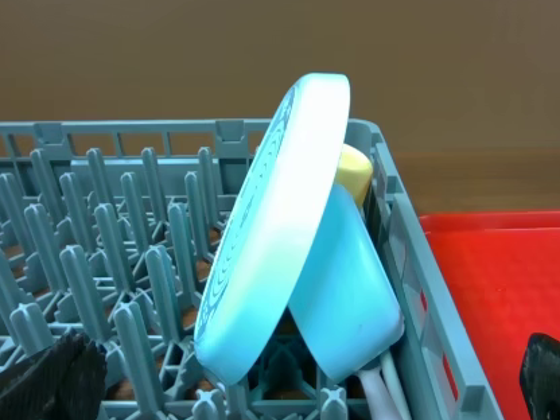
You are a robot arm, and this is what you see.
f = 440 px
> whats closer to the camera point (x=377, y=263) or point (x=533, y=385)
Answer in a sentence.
Point (x=533, y=385) is nearer.
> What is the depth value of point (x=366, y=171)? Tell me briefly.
Approximately 34.5 cm.
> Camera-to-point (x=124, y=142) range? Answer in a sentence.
It's 47.7 cm away.
